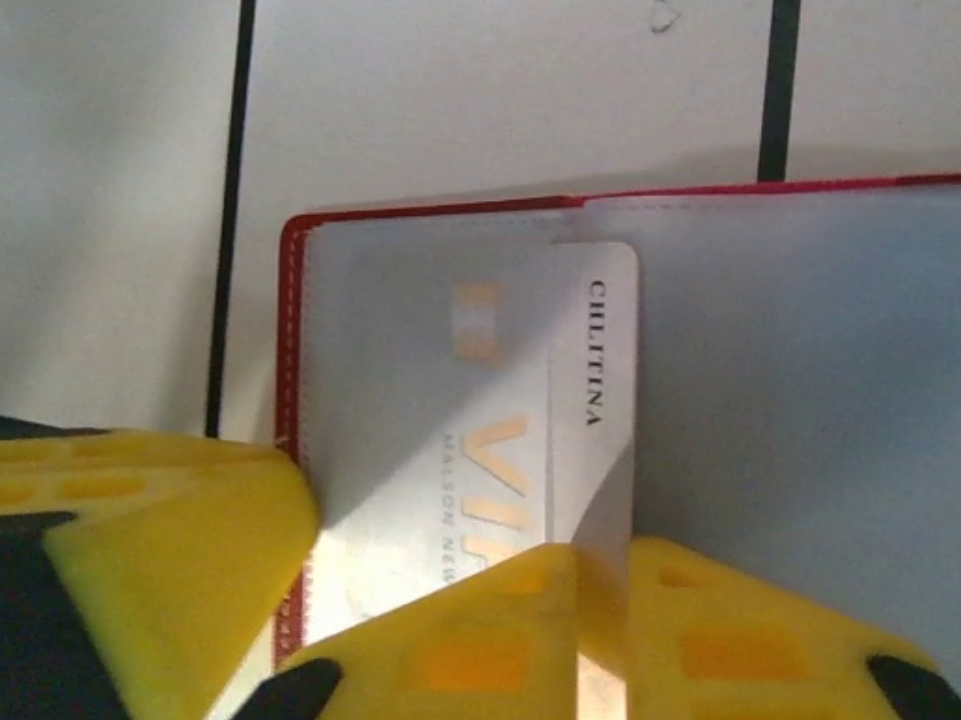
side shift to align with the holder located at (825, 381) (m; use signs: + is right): 0.031
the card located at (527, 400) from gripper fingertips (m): 0.028
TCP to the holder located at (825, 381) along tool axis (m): 0.016
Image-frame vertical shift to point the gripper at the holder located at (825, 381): up
